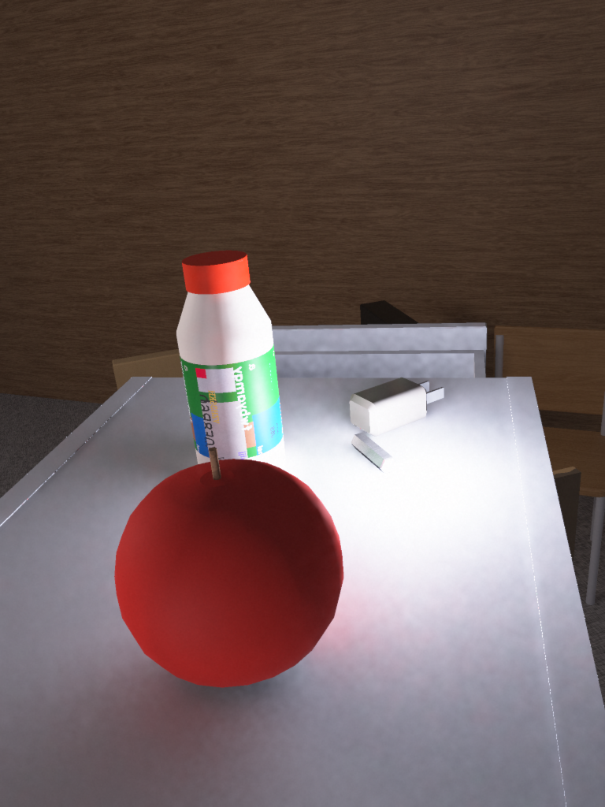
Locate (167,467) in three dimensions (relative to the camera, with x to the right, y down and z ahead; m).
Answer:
(-0.071, 0.034, 0.371)

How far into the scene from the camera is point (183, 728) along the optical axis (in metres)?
0.217

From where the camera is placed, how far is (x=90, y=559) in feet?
0.990

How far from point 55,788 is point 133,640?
5.9cm

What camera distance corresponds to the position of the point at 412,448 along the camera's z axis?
1.208 ft

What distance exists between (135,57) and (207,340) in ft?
11.630

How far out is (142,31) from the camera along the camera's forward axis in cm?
330.3

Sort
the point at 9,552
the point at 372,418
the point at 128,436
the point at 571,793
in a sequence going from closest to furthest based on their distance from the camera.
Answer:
the point at 571,793, the point at 9,552, the point at 372,418, the point at 128,436

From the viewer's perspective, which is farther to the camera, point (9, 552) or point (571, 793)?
point (9, 552)

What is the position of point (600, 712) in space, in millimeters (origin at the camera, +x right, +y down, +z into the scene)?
(89, 92, 209)

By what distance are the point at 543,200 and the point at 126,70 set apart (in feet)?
6.791

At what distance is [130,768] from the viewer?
205 mm

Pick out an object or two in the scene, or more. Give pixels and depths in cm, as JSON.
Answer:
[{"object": "bottle", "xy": [228, 362], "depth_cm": 32.0}]

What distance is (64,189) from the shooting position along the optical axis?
12.593 feet

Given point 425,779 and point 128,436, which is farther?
point 128,436

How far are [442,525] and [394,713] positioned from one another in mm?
103

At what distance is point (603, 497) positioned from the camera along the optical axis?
2231 mm

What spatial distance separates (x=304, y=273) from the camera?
3500mm
